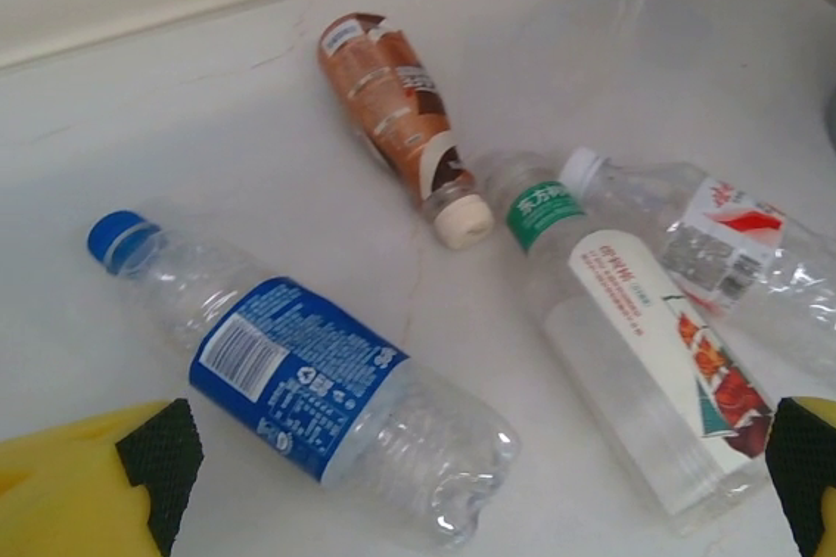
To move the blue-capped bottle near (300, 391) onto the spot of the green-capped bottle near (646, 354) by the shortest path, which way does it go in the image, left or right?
right
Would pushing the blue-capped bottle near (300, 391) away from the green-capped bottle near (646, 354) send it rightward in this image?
no
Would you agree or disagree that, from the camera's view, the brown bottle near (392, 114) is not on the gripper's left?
disagree
